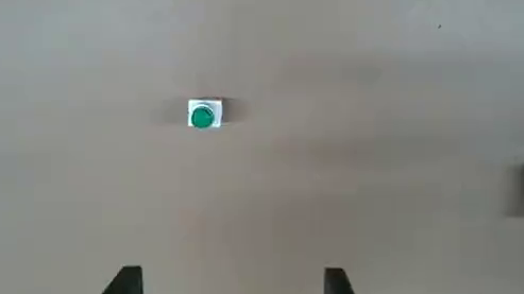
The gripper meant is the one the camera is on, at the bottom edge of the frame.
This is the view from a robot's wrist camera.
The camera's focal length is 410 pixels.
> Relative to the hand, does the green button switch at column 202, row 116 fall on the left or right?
Left, as far as I can tell.
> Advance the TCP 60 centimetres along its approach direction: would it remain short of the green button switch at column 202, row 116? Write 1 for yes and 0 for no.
0
